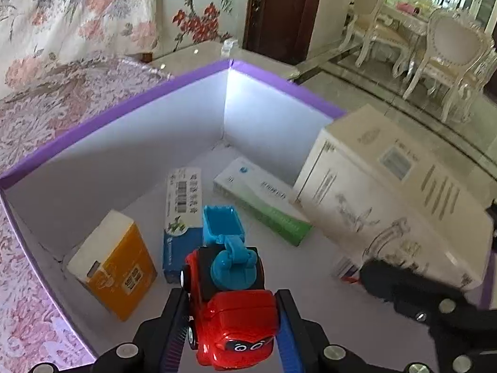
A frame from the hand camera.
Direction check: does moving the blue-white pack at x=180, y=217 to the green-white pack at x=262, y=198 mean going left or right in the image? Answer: right
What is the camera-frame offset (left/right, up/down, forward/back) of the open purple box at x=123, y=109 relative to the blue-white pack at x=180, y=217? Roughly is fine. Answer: 4 cm left, then 8 cm up, then 4 cm back
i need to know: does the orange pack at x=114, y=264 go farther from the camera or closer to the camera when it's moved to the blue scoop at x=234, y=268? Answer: closer
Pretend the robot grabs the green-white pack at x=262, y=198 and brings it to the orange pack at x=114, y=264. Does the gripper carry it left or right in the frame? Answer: left
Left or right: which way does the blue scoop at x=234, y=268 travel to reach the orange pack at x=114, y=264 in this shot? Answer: left
